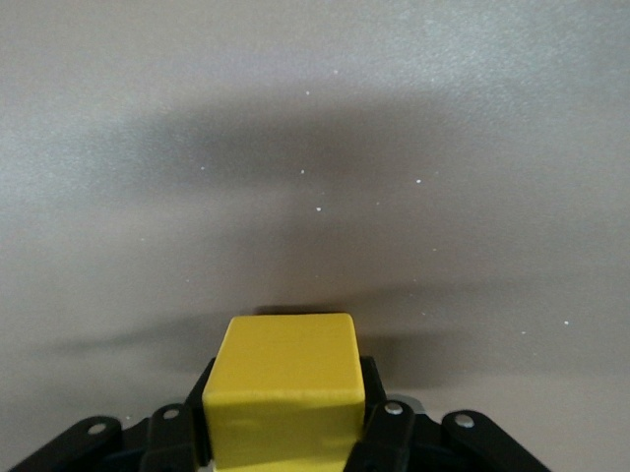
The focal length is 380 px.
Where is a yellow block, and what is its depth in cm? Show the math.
Pixel: (285, 393)
Endpoints: (204, 392), (363, 392)
Size in the image = 363 - 204 = 159 px
Actual size: about 4.8 cm
Distance from the camera = focal length * actual size / size in the image = 380 * 4.8 / 159 = 11.5 cm
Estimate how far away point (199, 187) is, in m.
0.149
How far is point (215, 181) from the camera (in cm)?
14.7
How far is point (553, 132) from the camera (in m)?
0.125
